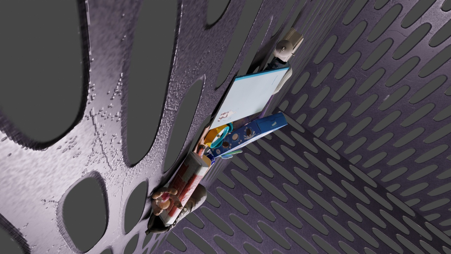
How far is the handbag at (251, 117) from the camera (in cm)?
119.8
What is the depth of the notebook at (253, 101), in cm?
92.1
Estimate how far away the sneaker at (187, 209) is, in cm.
105.6
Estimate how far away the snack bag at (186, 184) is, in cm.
95.6
